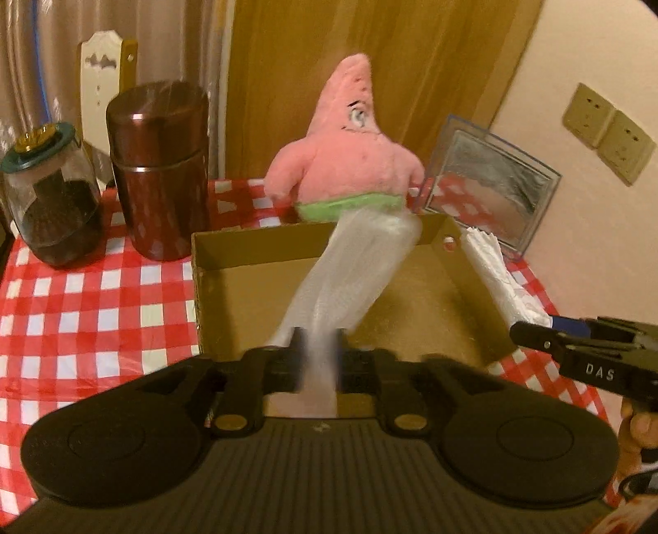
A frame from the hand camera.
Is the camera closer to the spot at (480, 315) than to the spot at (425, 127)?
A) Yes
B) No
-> A
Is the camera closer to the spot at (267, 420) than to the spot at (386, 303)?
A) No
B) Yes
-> B
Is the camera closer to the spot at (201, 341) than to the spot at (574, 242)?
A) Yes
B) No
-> A
